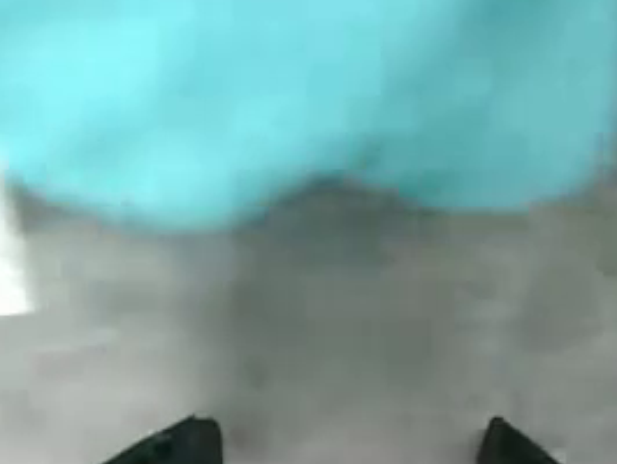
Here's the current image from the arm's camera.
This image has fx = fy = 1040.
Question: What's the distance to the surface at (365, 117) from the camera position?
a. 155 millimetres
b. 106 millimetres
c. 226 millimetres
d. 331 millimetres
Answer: b

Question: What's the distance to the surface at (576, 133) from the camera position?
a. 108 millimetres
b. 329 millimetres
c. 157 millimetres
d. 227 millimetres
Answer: a

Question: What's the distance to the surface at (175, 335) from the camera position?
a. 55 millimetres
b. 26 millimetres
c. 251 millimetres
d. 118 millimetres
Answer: d

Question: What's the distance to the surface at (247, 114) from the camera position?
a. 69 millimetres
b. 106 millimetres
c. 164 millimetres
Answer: b

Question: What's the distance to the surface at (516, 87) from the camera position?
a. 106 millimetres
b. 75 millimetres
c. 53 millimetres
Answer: a

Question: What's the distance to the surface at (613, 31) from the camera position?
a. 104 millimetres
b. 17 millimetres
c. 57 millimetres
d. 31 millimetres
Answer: a

